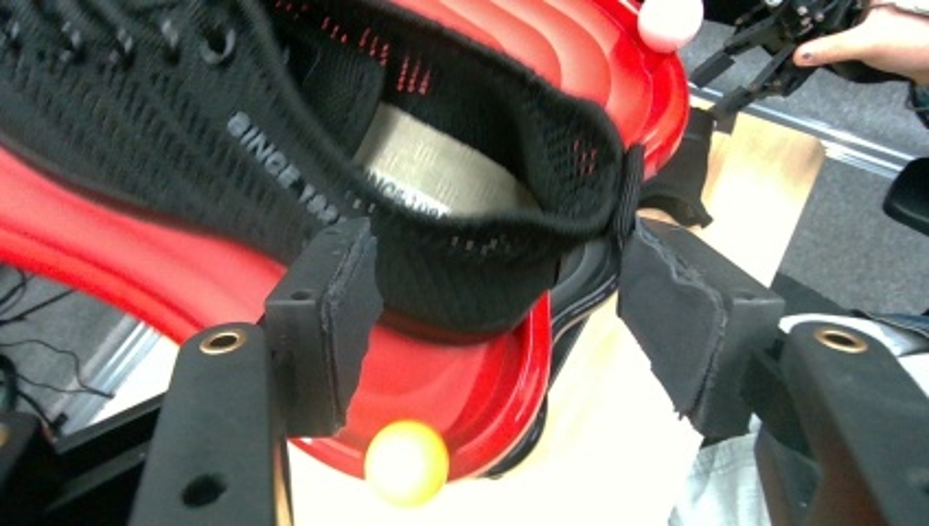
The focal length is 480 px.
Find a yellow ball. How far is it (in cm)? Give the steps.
Location: (408, 452)
Endpoints: (378, 492), (437, 433)
Apparent size = √((437 − 378)² + (492 − 433)²) = 83 px
Physical size ≈ 2.9 cm
Distance = focal length × physical size / apparent size = 480 × 2.9 / 83 = 16.8 cm
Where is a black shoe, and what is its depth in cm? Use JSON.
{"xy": [198, 115], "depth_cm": 19.4}
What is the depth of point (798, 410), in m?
0.065
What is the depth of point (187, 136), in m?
0.195
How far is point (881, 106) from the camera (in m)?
1.183
